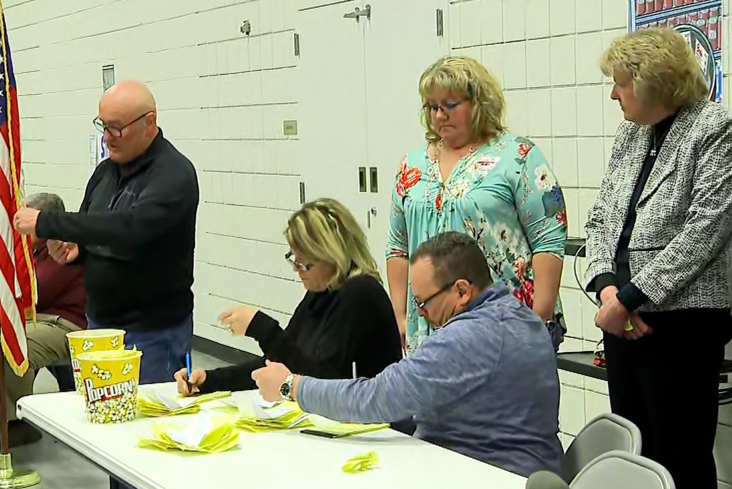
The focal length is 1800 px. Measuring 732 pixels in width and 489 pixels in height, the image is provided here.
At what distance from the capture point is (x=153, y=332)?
632 cm

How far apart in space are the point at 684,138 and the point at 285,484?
1.86 metres

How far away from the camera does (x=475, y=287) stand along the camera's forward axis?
167 inches

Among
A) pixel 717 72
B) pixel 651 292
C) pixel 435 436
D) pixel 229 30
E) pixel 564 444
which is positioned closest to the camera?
pixel 435 436

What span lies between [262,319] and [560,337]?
112cm

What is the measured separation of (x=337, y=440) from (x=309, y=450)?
0.13m

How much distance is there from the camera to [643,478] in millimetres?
3199

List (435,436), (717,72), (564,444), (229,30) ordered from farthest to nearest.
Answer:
(229,30), (564,444), (717,72), (435,436)

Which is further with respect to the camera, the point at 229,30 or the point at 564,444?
the point at 229,30

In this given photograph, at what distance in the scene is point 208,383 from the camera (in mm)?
5060

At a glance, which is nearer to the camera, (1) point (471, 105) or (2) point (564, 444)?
(1) point (471, 105)

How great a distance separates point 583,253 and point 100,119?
181 cm

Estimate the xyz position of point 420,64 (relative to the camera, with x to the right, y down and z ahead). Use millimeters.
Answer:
(264, -880, 8813)

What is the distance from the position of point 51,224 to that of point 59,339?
2.89m

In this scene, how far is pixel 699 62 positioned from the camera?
6214mm

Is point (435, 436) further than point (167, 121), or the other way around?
point (167, 121)

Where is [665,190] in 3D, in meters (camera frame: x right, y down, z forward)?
(0.83, -0.15, 5.00)

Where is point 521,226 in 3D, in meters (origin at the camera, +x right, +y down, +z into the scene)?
(0.46, -0.05, 5.35)

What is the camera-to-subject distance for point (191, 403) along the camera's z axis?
15.9 feet

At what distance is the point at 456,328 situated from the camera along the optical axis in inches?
160

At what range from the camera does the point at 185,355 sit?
21.3 feet

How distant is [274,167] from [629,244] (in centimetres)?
636

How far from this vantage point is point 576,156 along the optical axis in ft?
24.0
